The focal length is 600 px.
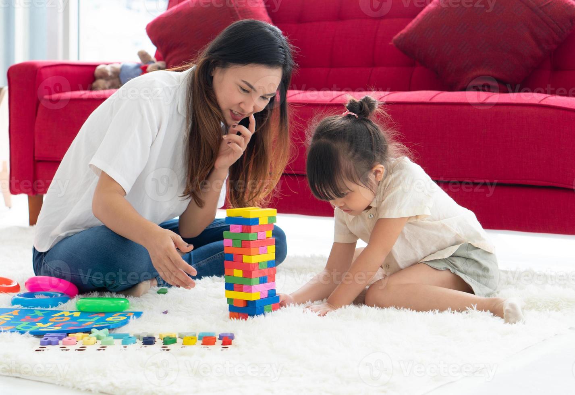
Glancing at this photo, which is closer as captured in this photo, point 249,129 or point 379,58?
point 249,129

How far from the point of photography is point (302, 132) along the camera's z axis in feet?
6.15

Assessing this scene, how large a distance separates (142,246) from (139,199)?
152mm

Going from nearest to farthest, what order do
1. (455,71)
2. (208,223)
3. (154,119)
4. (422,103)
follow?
(154,119) → (208,223) → (422,103) → (455,71)

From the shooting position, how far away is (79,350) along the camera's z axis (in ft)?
2.96

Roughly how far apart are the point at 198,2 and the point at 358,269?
1.70m

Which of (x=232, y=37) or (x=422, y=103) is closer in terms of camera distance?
(x=232, y=37)

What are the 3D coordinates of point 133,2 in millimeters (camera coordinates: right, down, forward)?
(-1000, -1268, 3877)

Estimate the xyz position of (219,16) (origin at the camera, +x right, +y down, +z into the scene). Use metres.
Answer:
(-0.28, -0.73, 2.42)

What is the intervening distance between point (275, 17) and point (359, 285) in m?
1.81

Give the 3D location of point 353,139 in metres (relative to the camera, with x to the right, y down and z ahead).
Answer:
(0.13, -0.11, 1.16)

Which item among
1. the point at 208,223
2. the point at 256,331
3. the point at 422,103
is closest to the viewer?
the point at 256,331

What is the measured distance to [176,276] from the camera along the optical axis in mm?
1069

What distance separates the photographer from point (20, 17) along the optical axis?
3.86 m

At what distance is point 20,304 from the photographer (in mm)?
1195

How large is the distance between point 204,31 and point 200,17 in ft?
0.22

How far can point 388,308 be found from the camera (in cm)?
116

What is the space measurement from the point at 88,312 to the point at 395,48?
1.75 metres

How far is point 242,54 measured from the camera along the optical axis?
1199 mm

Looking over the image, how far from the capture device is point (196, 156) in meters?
1.29

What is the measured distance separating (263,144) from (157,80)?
29cm

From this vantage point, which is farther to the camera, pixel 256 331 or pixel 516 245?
pixel 516 245

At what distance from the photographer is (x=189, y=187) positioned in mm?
1312
